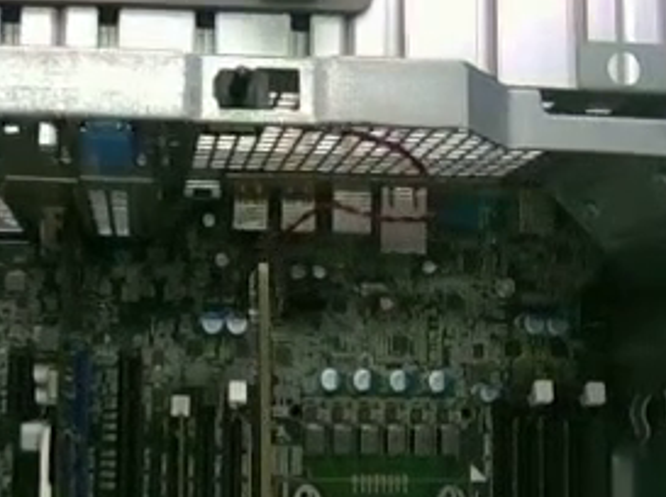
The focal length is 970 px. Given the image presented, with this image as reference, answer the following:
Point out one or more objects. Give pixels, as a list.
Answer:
- ram [264, 454]

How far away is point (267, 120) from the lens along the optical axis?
0.741 feet

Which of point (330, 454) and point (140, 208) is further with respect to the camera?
point (330, 454)

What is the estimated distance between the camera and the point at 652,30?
1.440 feet

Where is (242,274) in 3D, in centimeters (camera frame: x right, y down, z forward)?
(-3.5, 1.0, 36.8)

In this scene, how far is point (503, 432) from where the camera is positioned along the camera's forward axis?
37.9 cm

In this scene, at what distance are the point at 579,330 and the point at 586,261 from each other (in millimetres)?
28

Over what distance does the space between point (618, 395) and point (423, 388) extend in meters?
0.076

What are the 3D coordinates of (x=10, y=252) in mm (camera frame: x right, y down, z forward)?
(-122, 1, 355)

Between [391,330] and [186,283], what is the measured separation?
81 mm

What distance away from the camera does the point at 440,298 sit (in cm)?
38.5

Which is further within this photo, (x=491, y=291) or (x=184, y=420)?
(x=491, y=291)

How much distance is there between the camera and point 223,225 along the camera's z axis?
36.8 cm

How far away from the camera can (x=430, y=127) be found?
0.234 meters

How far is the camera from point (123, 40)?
393 mm

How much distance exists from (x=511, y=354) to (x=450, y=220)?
57 millimetres

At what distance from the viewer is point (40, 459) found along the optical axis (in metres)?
0.280

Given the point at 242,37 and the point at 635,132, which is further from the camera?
the point at 242,37
